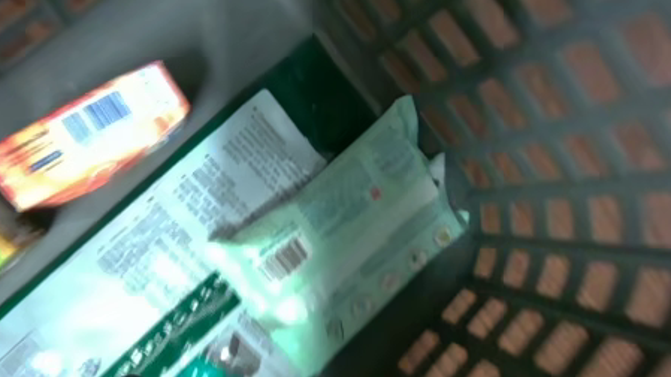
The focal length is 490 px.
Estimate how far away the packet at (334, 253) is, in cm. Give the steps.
Physical size ≈ 11.5 cm
Edges: (253, 315), (433, 180)
Apparent size = √((433 - 253)² + (315 - 180)²) = 225 px
Distance from the camera = focal length × physical size / apparent size = 490 × 11.5 / 225 = 25.0 cm
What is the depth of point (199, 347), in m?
0.237
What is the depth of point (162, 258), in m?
0.231
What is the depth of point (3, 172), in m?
0.175
